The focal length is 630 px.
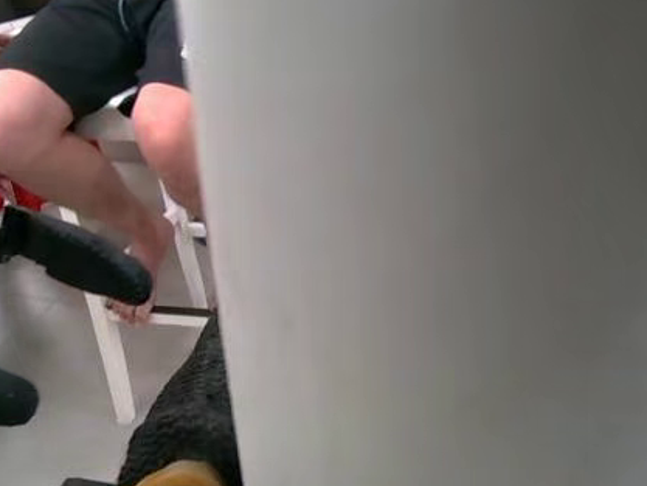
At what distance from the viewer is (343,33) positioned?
39 millimetres

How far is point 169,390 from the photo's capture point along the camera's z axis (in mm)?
74

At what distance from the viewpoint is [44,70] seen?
3.005 ft

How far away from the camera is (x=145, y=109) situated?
0.882 metres

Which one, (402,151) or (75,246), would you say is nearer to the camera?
(402,151)

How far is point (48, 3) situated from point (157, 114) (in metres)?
0.257

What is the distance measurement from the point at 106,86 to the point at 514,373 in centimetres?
99.1

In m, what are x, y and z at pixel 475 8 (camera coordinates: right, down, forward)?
(0.009, -0.014, 0.036)

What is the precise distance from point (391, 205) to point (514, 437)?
22 millimetres

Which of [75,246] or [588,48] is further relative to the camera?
[75,246]

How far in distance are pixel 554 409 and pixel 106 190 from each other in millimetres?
973

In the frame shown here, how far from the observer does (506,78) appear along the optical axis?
0.038 metres

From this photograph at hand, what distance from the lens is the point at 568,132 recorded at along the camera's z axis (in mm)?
39

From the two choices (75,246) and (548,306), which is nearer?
(548,306)

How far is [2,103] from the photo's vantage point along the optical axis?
0.895 meters

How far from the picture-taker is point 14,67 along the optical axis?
2.995ft

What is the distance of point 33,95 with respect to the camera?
2.976ft

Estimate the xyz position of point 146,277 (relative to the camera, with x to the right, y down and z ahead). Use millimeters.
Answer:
(-75, 14, 272)

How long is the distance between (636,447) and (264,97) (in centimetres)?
3.9

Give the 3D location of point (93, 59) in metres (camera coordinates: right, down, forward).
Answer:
(-0.336, -0.270, 0.933)

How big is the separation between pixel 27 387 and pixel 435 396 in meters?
0.186
